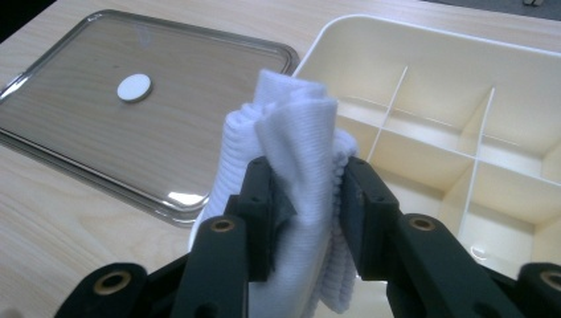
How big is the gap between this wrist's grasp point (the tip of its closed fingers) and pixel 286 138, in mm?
28

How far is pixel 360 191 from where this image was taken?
0.255ft

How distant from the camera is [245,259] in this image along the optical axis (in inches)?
2.27

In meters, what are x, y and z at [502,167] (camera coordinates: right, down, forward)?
(0.126, 0.005, 0.162)

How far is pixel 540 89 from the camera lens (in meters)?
0.175

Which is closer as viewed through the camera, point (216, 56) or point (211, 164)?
point (211, 164)

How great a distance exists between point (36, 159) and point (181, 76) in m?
0.159

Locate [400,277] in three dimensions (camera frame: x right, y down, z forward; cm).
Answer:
(2.8, 2.7, 6.6)

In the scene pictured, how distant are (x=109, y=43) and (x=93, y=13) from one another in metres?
0.074

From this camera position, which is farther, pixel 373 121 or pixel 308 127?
pixel 373 121

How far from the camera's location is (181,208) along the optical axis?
0.228 meters

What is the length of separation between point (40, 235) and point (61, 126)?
0.372 feet

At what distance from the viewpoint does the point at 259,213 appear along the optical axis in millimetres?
71

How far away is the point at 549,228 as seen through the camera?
0.174 meters

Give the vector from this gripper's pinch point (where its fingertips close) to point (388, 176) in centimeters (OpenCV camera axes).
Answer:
(7.3, 0.7, 10.4)

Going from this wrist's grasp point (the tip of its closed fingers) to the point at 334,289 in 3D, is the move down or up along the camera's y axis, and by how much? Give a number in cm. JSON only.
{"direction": "down", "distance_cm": 3.9}

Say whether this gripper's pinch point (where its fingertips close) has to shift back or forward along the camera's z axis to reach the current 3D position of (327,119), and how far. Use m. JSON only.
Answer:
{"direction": "back", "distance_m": 0.026}

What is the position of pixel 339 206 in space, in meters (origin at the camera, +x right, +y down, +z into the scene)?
(0.019, 0.015, 0.094)

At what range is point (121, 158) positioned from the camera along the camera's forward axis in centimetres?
26.1

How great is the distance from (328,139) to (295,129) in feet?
0.036

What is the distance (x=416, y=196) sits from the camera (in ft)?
0.680

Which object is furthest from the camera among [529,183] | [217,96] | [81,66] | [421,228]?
[81,66]

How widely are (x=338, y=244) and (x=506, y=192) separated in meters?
0.144

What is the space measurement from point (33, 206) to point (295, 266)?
27.3cm

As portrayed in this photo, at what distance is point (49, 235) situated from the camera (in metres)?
0.233

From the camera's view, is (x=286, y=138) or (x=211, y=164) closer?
(x=286, y=138)

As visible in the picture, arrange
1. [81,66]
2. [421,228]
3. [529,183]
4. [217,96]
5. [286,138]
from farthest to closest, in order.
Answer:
[81,66] → [217,96] → [529,183] → [286,138] → [421,228]
